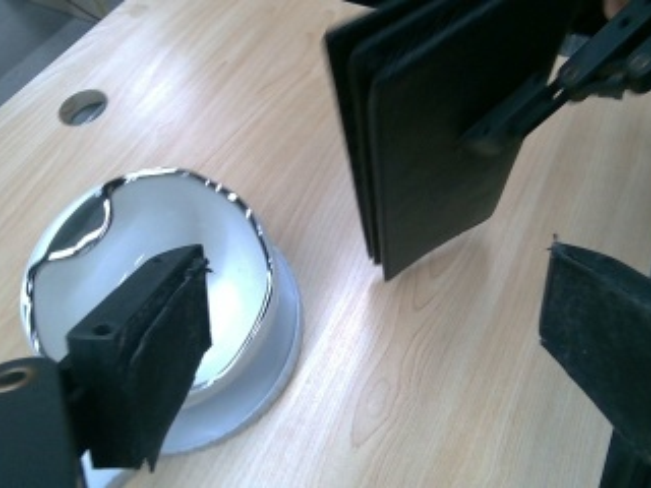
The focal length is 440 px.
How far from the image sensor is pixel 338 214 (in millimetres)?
353

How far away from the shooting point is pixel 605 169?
0.350 metres

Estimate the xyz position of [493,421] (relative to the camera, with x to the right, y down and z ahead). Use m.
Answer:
(0.104, 0.110, 0.271)

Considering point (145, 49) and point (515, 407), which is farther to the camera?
point (145, 49)

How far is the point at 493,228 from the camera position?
33.5 cm

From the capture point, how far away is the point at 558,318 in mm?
91

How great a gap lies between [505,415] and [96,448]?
0.262 metres

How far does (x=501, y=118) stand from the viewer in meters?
0.191

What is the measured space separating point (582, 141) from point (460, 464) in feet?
0.905

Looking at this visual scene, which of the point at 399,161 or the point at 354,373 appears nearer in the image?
the point at 399,161

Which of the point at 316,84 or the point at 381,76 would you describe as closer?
the point at 381,76

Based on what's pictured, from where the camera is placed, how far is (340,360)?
29.7cm

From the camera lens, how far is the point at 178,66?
0.455 meters

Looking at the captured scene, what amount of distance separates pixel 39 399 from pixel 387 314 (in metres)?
0.267

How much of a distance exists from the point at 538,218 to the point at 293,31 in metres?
0.313

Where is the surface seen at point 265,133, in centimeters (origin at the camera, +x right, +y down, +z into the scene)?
(-5.4, -10.0, 40.1)

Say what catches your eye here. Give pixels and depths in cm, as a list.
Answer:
- bowl (222, 249): 30.7 cm
- folder (436, 131): 19.3 cm

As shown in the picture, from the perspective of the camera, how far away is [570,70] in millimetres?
177
